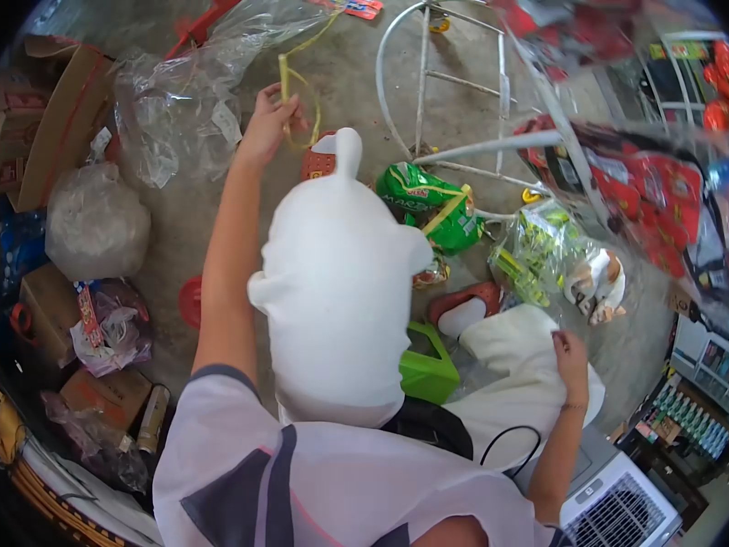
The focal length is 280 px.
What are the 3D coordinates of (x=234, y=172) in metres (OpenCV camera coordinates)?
(-0.174, -0.135, 0.330)

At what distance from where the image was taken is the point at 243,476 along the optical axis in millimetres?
121

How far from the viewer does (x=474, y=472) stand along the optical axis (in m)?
0.205

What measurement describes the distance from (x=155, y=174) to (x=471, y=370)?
3.083 ft

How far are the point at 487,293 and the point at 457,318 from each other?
112 millimetres

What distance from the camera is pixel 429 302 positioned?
76.6cm

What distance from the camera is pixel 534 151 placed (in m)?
0.287

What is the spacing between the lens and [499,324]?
26.13 inches

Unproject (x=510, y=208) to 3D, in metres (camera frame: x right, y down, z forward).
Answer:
(0.420, -0.191, 0.715)

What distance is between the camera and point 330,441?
178 millimetres

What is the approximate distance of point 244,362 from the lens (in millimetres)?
285

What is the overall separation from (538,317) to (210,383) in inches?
28.65

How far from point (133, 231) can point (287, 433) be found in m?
0.567

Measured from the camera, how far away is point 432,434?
316mm

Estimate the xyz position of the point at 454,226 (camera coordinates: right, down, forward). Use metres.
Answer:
(0.186, -0.098, 0.558)

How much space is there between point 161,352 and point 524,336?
1.046 metres

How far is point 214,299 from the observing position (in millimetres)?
292
